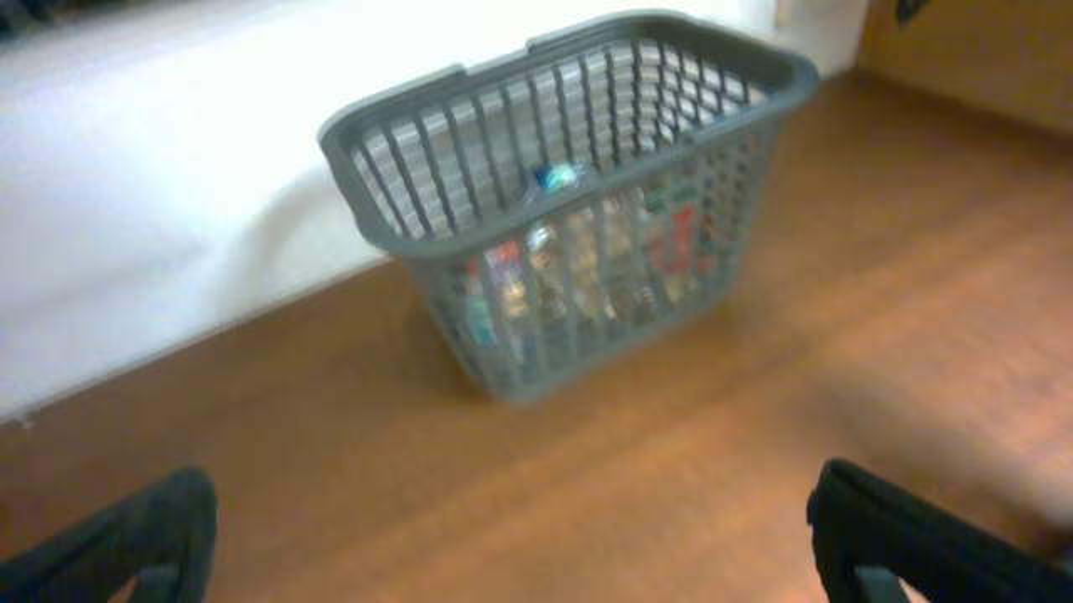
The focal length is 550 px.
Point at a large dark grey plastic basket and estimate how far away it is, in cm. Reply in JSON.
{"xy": [642, 94], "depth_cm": 71.3}
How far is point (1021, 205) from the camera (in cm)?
71.8
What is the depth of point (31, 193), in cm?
59.6
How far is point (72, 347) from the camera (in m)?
0.71
